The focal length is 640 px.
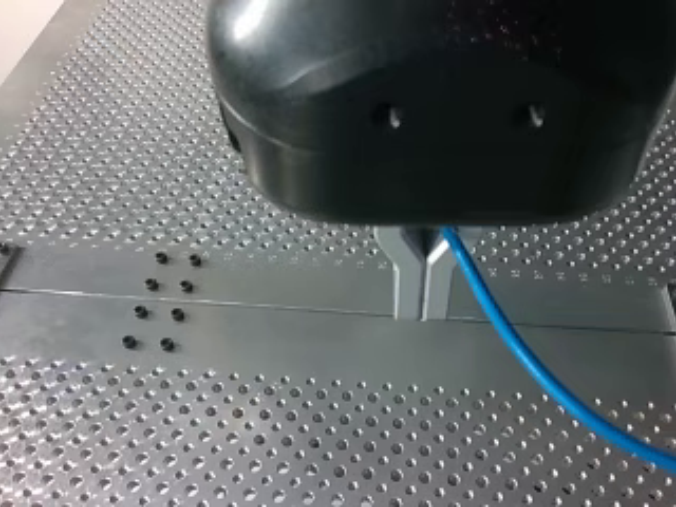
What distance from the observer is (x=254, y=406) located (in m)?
0.48

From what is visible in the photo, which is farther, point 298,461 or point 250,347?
point 250,347

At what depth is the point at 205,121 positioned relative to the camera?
71.8 centimetres

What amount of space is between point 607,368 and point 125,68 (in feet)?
2.07

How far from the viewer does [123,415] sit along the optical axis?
0.48 meters

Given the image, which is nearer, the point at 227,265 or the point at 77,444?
the point at 77,444

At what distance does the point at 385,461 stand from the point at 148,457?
16.7 cm

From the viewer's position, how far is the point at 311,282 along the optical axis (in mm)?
563

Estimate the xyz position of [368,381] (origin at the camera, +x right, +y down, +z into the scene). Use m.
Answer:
(0.024, 0.099, 0.495)

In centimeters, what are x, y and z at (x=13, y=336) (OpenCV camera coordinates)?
(-26.0, 6.7, 53.2)

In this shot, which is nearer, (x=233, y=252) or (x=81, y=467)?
(x=81, y=467)

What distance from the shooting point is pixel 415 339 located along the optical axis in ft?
1.71

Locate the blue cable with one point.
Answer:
(537,374)

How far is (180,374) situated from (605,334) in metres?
0.34

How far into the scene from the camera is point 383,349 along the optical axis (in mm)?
514

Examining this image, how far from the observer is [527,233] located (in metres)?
0.60

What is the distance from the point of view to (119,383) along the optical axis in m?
0.50

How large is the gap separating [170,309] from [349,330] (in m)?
0.15
